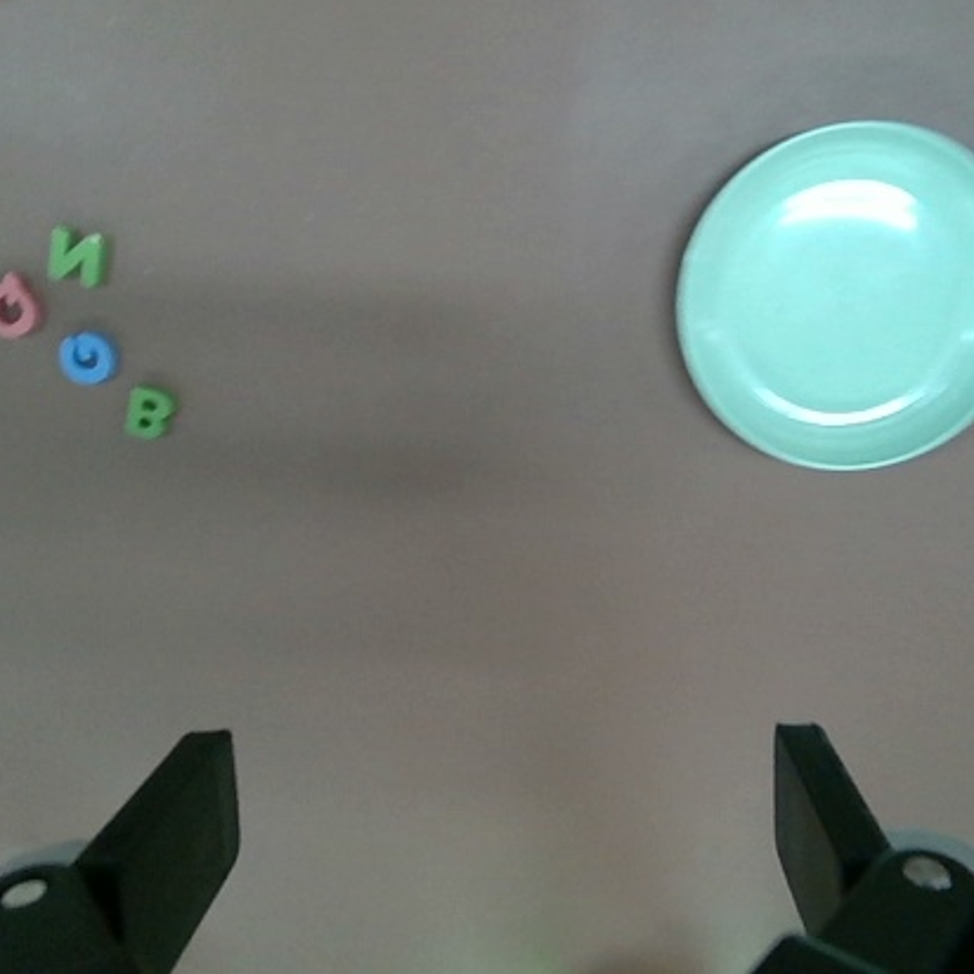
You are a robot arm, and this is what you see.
The mint plate at pixel x=859, y=296 right of the gripper?
a: No b: Yes
b
How far away does the mint plate at pixel x=859, y=296 sit from the point where this was shot?
a: 24.4 cm b: 53.6 cm c: 79.5 cm d: 36.2 cm
b
